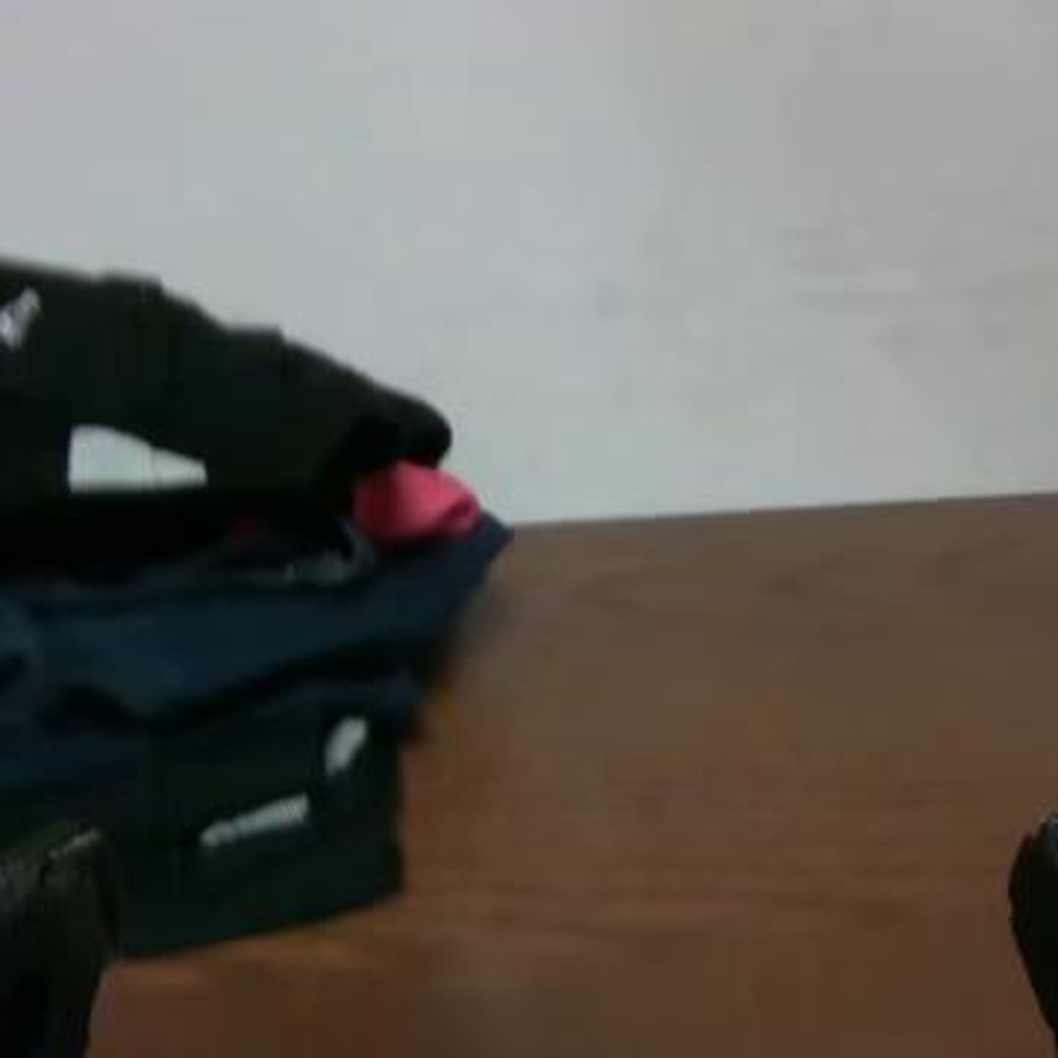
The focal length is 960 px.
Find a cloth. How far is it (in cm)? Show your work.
Location: (415, 504)
Edges: (417, 465), (417, 539)
Apparent span = 539 - 465 = 74 px
Physical span: about 3.3 cm
Distance from the camera = focal length * physical span / apparent span = 960 * 3.3 / 74 = 42.8 cm
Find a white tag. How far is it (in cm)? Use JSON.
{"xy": [113, 459], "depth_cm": 35.2}
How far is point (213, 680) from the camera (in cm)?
33.8
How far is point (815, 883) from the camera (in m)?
0.349
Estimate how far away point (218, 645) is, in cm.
34.6
